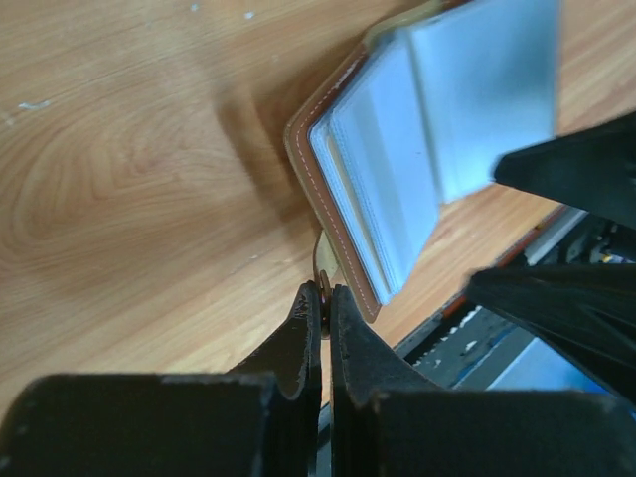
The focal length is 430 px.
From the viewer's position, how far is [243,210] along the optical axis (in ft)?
0.540

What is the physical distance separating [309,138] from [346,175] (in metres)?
0.020

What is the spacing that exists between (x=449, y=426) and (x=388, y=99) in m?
0.146

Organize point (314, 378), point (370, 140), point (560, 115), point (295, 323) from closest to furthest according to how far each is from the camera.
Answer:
point (314, 378) < point (295, 323) < point (370, 140) < point (560, 115)

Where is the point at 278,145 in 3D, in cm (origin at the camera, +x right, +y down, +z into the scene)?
(-1.5, -3.5, 16.4)

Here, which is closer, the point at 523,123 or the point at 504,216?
the point at 523,123

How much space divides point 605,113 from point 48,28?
376mm

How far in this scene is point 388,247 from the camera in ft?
0.580

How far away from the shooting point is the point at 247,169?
159 mm

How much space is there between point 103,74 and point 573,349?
170mm

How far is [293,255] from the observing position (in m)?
0.190

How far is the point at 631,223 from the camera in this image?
17.8cm

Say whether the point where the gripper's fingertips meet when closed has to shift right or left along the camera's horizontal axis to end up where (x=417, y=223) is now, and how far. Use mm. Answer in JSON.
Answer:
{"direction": "right", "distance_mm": 42}

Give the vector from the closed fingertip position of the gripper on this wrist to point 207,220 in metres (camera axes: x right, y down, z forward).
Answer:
(-0.043, -0.026, 0.008)

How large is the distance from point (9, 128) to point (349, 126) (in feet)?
0.317

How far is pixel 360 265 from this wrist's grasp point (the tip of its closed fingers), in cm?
2.6

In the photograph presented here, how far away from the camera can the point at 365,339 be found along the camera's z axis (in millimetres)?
95

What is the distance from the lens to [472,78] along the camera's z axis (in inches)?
7.25

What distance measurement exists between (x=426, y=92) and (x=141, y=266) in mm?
129

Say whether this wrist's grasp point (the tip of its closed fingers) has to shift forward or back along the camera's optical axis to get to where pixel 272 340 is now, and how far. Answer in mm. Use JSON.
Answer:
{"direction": "back", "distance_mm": 55}

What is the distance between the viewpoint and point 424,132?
0.607ft

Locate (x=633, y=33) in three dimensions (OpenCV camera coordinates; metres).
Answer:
(0.234, -0.153, 0.310)

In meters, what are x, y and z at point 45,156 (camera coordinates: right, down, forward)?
(-0.075, -0.023, 0.120)

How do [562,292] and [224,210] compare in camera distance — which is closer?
[562,292]

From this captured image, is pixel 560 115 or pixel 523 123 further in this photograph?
pixel 560 115

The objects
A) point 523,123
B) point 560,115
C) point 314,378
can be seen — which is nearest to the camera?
point 314,378

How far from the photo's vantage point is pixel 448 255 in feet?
0.885
